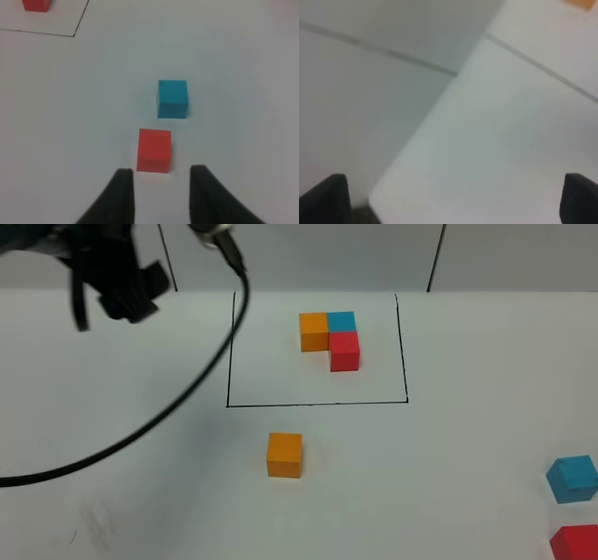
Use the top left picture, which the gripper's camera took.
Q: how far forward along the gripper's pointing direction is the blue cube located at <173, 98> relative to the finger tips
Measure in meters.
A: About 0.282 meters
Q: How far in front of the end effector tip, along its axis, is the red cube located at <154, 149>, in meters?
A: About 0.214 meters
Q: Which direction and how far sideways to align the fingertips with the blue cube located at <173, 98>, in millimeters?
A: 39 millimeters to the right
